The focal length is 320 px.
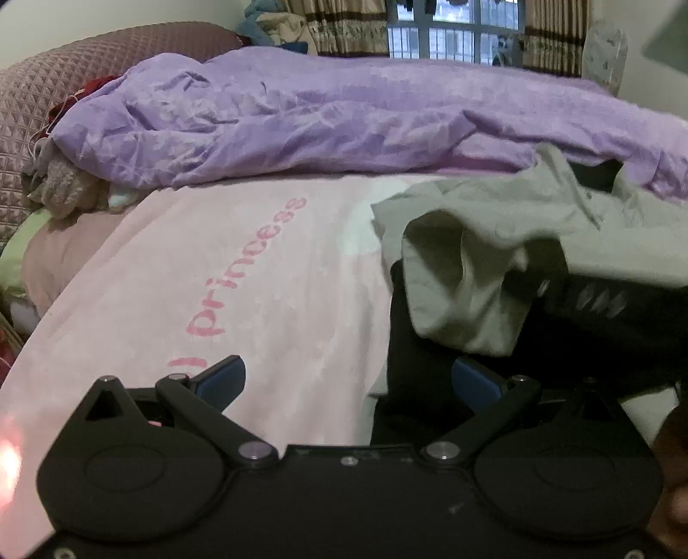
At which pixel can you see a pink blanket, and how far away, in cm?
(258, 267), 29.3 cm

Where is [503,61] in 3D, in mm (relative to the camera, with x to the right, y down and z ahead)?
(1352, -1965, 2164)

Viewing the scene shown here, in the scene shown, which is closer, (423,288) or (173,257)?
(423,288)

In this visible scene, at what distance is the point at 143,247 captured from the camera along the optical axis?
34.4 cm

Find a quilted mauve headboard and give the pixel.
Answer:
[64,78]

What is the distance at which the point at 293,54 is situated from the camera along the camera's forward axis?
1.294m

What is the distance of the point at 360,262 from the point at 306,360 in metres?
0.107

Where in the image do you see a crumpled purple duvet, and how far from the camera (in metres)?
(322, 116), 0.422 metres

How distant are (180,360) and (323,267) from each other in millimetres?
146

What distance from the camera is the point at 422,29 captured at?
272.2 centimetres

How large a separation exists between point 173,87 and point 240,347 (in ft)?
2.260

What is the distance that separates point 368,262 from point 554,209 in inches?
8.43

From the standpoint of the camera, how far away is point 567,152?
382 mm

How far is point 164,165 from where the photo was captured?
450 millimetres

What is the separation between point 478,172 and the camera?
397 mm

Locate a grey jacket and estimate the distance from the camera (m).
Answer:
(515,207), 0.303 m

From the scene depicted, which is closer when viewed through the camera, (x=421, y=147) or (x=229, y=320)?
(x=229, y=320)

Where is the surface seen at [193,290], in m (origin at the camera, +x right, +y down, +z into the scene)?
(-0.150, 0.009, 0.278)

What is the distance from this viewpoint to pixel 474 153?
1.292 feet

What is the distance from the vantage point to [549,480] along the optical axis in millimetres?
43

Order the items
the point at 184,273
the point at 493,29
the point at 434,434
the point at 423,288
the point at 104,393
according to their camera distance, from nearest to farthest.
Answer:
the point at 104,393
the point at 434,434
the point at 423,288
the point at 184,273
the point at 493,29
